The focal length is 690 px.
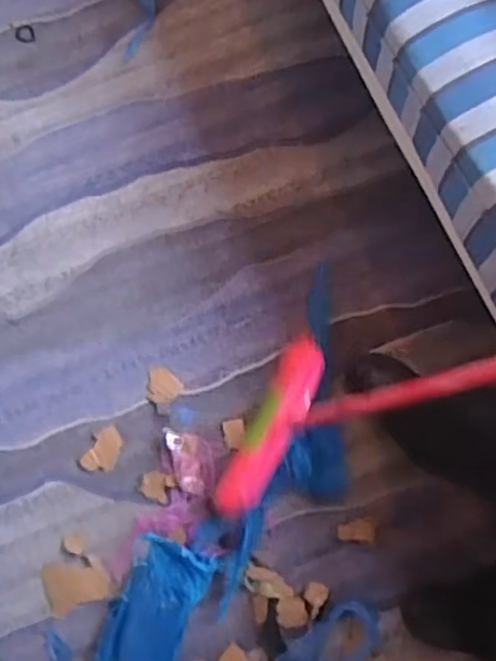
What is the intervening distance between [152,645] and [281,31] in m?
1.132

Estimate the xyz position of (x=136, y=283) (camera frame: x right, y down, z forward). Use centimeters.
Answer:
(-21.1, -9.0, 128.9)

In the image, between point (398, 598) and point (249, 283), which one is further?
point (249, 283)

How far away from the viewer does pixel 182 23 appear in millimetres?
1406

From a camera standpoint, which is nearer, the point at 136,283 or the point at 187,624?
the point at 187,624

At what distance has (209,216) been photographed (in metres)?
1.313

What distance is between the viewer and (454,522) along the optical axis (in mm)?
1179

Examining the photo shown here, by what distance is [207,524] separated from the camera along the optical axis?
116.1cm

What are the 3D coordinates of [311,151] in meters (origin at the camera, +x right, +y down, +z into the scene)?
(0.121, -0.347, 1.327)

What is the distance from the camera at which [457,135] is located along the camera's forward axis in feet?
3.094

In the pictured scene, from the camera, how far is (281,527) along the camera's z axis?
1177 mm

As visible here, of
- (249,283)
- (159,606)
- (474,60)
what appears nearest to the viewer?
(474,60)

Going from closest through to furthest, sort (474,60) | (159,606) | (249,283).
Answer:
(474,60), (159,606), (249,283)

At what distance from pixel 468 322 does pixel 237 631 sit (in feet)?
2.152

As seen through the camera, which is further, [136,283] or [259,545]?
[136,283]

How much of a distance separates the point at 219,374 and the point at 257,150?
1.457 feet

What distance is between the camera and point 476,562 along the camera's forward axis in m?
1.156

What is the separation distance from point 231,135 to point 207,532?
0.739 meters

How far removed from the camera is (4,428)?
1220 millimetres

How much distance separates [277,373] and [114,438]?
31.2 cm

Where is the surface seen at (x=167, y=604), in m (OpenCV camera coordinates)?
(-0.129, 0.437, 1.106)

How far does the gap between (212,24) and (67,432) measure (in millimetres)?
872

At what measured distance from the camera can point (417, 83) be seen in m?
0.966
